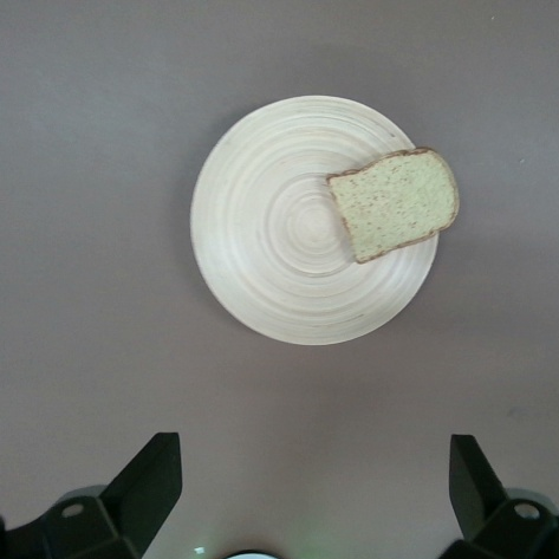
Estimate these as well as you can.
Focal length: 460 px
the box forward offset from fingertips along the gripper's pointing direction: not in the image
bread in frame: 1
